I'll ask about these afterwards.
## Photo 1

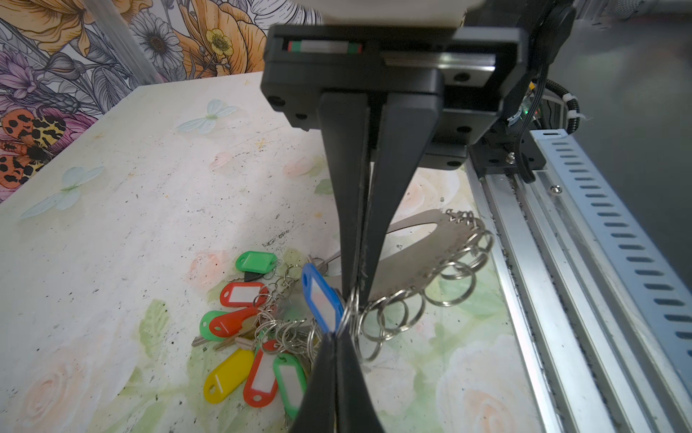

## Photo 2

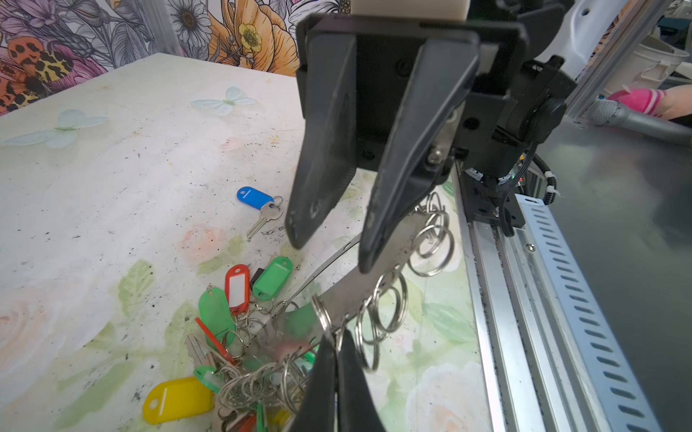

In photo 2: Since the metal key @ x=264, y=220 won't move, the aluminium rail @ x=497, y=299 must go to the left in the image to meet it.
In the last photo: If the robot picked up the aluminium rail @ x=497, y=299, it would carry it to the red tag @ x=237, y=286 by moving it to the left in the frame.
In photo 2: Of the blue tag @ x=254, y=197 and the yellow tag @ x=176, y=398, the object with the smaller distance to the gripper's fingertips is the yellow tag.
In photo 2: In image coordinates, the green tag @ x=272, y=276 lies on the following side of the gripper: left.
